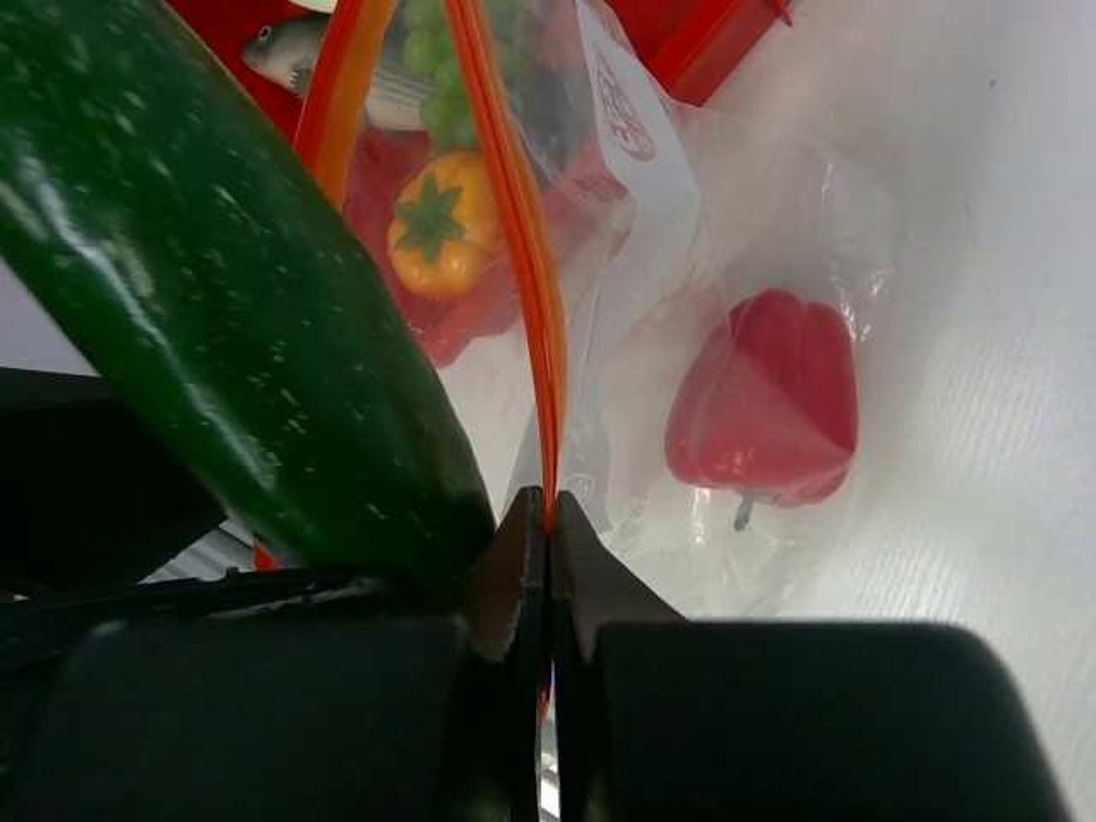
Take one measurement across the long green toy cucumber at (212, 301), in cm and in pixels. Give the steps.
Physical span ≈ 4.3 cm
Edge pixels: (113, 386), (327, 204)
Span in pixels = √((327 - 113)² + (386 - 204)²) = 281 px
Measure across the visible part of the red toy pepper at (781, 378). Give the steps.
Physical span ≈ 9.2 cm
Edge pixels: (742, 491), (807, 304)
Span in pixels = √((807 - 742)² + (491 - 304)²) = 198 px
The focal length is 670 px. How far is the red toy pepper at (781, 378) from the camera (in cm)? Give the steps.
Distance from the camera = focal length · physical span / span in pixels = 670 · 9.2 / 198 = 31.1 cm
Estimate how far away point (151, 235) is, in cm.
9.1
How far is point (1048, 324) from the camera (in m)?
0.276
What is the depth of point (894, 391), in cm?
30.7
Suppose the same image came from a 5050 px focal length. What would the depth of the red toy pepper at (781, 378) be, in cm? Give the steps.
Distance from the camera = focal length · physical span / span in pixels = 5050 · 9.2 / 198 = 234.6 cm
